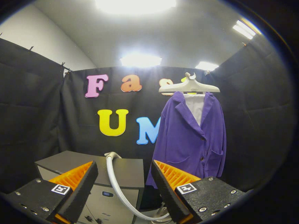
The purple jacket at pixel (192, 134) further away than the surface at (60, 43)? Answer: No
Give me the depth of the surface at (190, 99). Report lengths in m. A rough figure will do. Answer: 0.60m from the camera.
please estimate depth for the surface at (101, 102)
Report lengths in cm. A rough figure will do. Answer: Looks like 113cm.
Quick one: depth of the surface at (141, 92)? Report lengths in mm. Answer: I'd say 1211mm.
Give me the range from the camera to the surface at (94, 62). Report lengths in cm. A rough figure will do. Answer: Around 288cm.
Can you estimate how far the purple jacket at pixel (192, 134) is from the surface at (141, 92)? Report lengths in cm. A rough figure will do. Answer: Best guess: 82cm.
